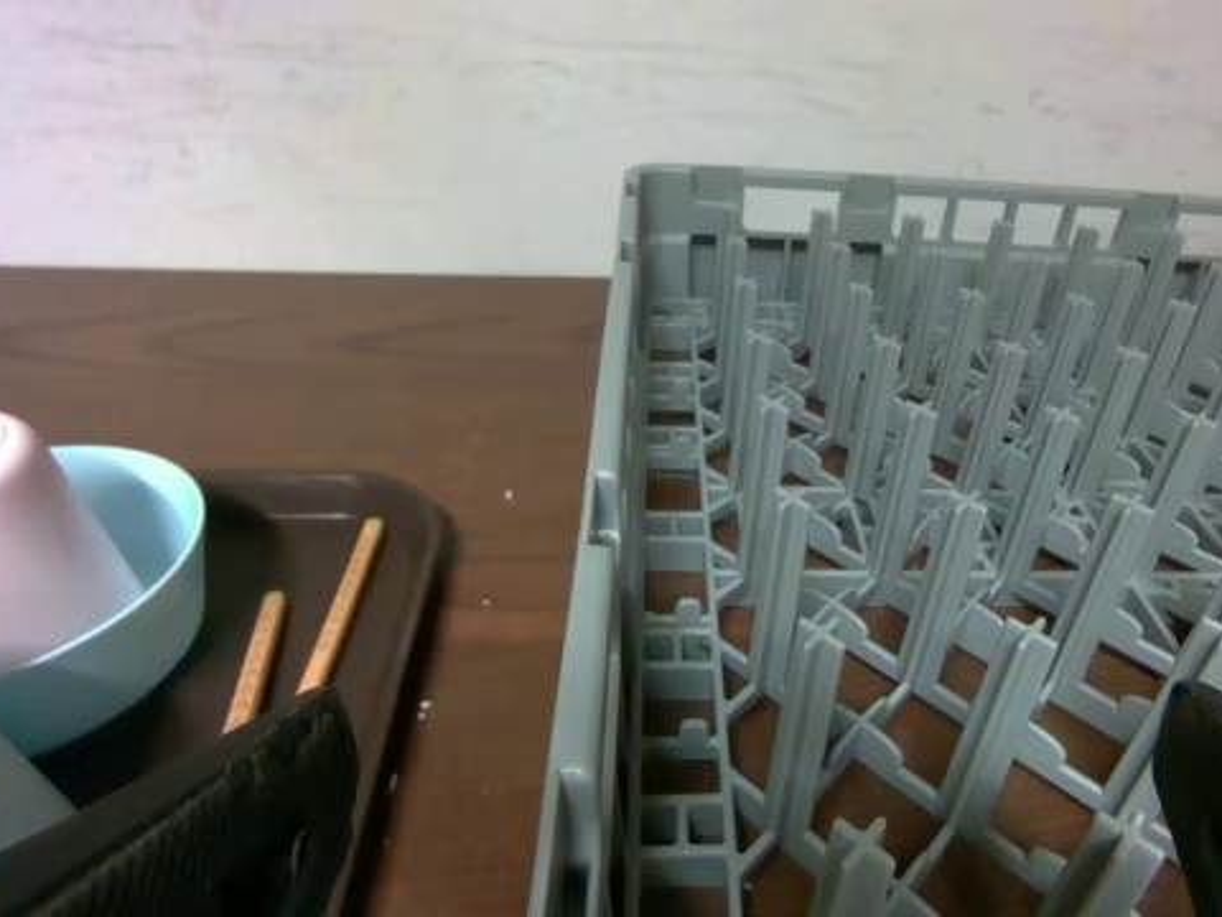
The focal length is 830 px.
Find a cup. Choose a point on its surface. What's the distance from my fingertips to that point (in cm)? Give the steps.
Where the fingertips would meet: at (734, 758), depth ~ 9.5 cm
Cup: at (34, 582), depth ~ 24.0 cm
Ahead = object depth - fingertip depth = 24.0 - 9.5 = 14.5 cm
Right of the fingertips ~ -20.5 cm
Down from the fingertips ~ 0.3 cm
Straight-line distance = sqrt(ahead**2 + right**2 + down**2) = sqrt(14.5**2 + (-20.5)**2 + 0.3**2) = 25.1 cm
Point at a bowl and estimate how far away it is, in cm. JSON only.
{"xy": [44, 701], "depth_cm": 24.3}
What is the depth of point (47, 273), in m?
0.530
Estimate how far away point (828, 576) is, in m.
0.324
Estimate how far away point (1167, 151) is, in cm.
58.6
